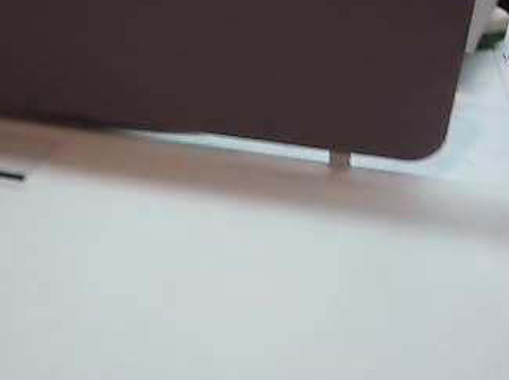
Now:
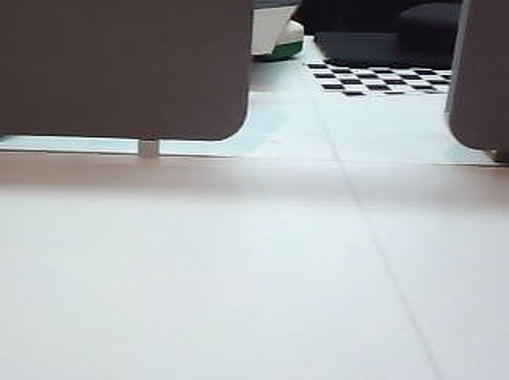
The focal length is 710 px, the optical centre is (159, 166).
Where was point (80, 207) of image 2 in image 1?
[276, 223]
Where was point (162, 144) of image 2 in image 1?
[353, 156]
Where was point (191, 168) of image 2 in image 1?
[382, 186]
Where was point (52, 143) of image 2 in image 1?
[246, 141]
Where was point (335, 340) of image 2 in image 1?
out of view
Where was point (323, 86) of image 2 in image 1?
out of view
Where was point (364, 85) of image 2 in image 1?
out of view
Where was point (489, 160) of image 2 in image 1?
out of view
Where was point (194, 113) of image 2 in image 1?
[392, 134]
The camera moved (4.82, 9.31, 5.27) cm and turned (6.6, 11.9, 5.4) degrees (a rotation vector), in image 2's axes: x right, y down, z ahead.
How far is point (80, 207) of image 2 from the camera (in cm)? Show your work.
Same point in image 1: (276, 223)
Lens distortion: small
With the camera's turn undone = (276, 223) rotated by (-6.6, -11.9, -5.4) degrees = (137, 301)
Parallax in y = 301 - 207 = 94 px
Pixels from centre = 301 - 166 = 135 px
Depth = (focal length * move down - pixels from centre * move ahead) / parallax = (710 * 9.31 - 135 * 5.27) / 94 = (6610.1 - 711.45) / 94 = 5898.65 / 94 = 62.8 cm
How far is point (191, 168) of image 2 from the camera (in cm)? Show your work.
Same point in image 1: (382, 186)
Lens distortion: small
With the camera's turn undone = (382, 186) rotated by (-6.6, -11.9, -5.4) degrees = (234, 252)
Parallax in y = 252 - 168 = 84 px
Pixels from centre = 252 - 166 = 86 px
Depth = (focal length * move down - pixels from centre * move ahead) / parallax = (710 * 9.31 - 86 * 5.27) / 84 = (6610.1 - 453.22) / 84 = 6156.88 / 84 = 73.3 cm
